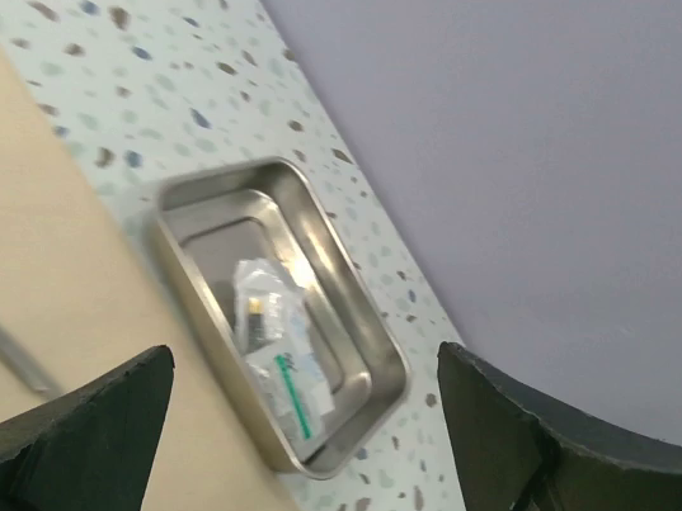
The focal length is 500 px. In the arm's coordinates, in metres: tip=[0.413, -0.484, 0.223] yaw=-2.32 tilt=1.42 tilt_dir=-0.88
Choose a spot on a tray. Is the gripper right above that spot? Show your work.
Tray: pixel (225, 216)
Going straight down, the gripper lands at: (83, 452)
Error right in the image: about 0.069 m
Error up in the image: about 0.202 m
Image right, in the arm's axes = (cos(yaw), sin(yaw)) = (cos(-2.32), sin(-2.32)) = (-0.681, -0.732)
Image up, in the arm's axes = (-sin(yaw), cos(yaw)) = (0.732, -0.681)
Move = error right * image right + error up * image up = 0.069 * (-0.681, -0.732) + 0.202 * (0.732, -0.681) = (0.101, -0.188) m
Target = tip + move = (0.413, -0.484) + (0.101, -0.188) = (0.514, -0.672) m
Length of the move = sqrt(0.101^2 + (-0.188)^2) = 0.213 m
Lined up (within 0.02 m)? 0.213 >= 0.02, so no
